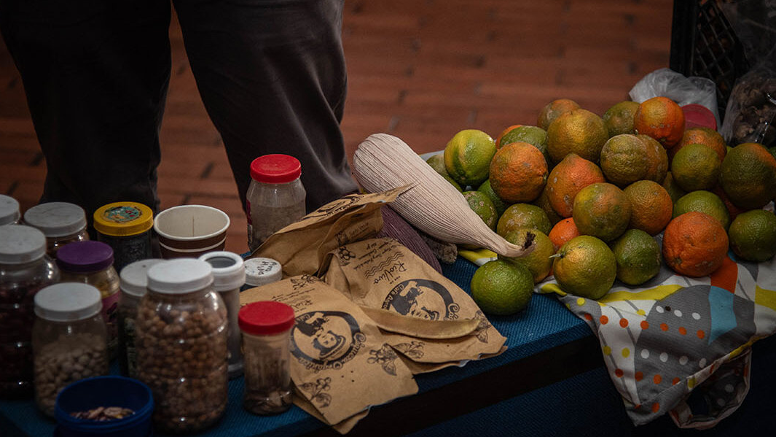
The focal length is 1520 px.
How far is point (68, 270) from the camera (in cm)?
147.3
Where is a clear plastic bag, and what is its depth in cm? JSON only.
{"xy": [765, 66], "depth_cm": 195.1}
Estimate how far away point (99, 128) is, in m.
1.825
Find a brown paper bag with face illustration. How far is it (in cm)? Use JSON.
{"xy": [410, 303], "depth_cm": 163.9}
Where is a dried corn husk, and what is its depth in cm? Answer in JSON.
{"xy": [425, 195], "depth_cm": 175.9}
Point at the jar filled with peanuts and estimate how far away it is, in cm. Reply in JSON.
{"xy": [183, 346], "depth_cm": 141.7}
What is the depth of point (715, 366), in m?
1.686
